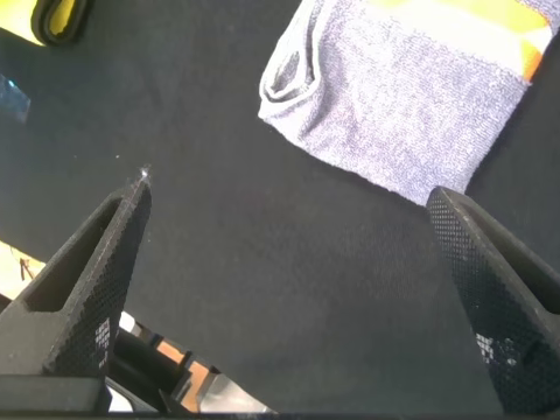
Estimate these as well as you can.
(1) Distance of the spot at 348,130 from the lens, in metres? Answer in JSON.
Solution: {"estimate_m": 0.27}
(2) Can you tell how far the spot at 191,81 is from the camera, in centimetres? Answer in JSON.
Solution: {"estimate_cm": 33}
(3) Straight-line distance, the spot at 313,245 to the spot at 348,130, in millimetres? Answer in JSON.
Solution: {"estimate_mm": 111}
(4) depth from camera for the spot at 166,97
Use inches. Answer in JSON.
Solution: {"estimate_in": 13}
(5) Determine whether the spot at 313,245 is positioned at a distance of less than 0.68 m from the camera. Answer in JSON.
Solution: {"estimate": true}
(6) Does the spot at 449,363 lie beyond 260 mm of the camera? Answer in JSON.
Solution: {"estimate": true}
